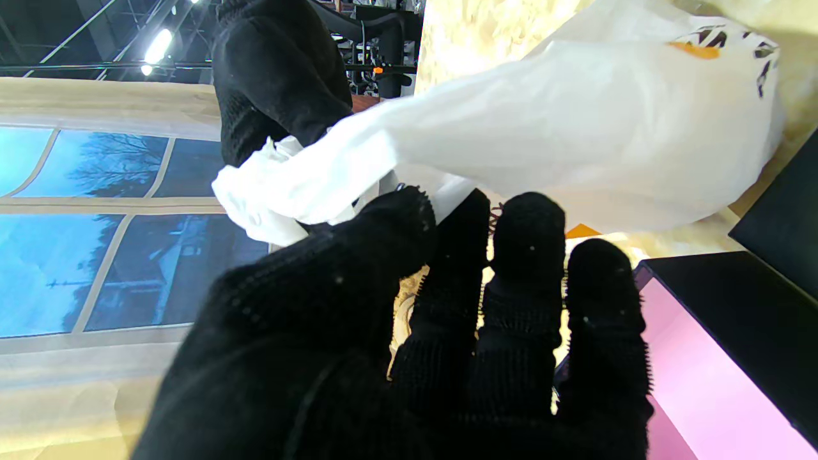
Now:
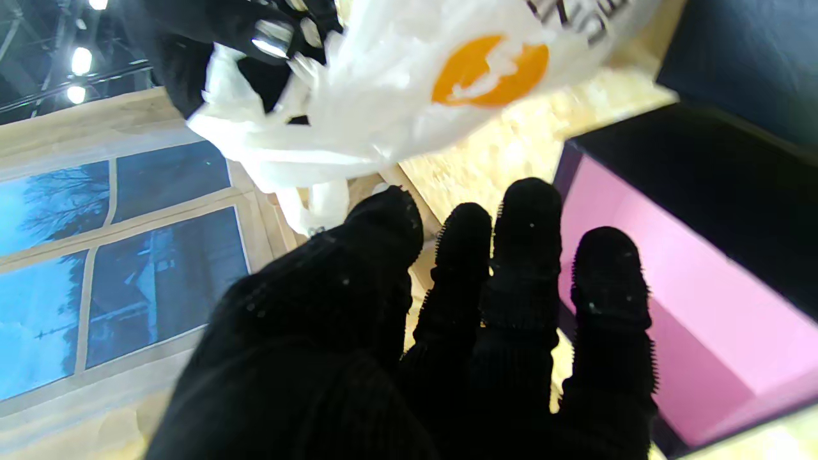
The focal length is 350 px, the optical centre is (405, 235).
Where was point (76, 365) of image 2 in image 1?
[76, 324]
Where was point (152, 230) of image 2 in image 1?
[189, 214]
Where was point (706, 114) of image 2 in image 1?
[776, 276]
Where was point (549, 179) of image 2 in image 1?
hidden
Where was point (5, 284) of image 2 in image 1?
[36, 224]
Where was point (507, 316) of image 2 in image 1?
on the gripper
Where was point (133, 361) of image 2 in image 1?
[132, 337]
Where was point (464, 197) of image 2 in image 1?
hidden
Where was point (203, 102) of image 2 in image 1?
[327, 136]
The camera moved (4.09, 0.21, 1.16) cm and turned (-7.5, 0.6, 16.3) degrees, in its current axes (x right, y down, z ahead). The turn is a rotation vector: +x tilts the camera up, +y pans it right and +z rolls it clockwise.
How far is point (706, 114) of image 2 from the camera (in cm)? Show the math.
Same point in image 1: (776, 276)
Lens distortion: too large to triangulate
Depth ≈ 16.4 cm
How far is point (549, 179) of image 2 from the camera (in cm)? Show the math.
Same point in image 1: hidden, so can't triangulate
Depth ≈ 30.5 cm
